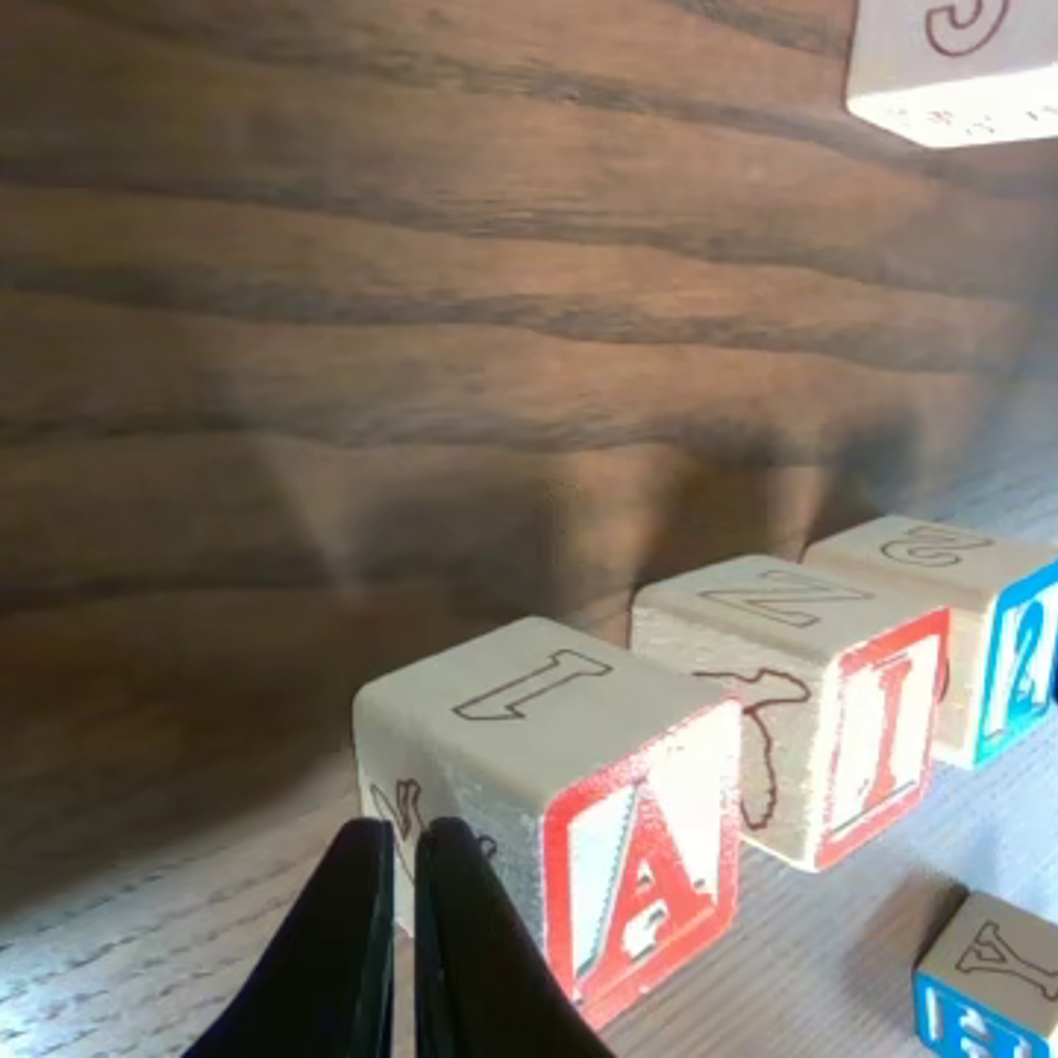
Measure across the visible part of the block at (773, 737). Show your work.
Physical span ≈ 3.9 cm
Opposite edges: (759, 845), (797, 565)
Apparent span = √((797 - 759)² + (845 - 565)²) = 283 px
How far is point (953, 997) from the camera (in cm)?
22.2
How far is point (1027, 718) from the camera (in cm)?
15.2
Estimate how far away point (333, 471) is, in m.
0.10
